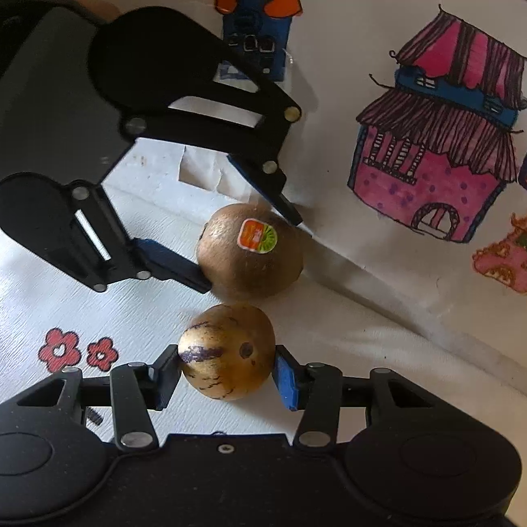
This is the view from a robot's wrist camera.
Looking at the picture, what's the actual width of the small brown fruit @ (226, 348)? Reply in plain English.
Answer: The small brown fruit @ (226, 348) is approximately 4.3 cm in width.
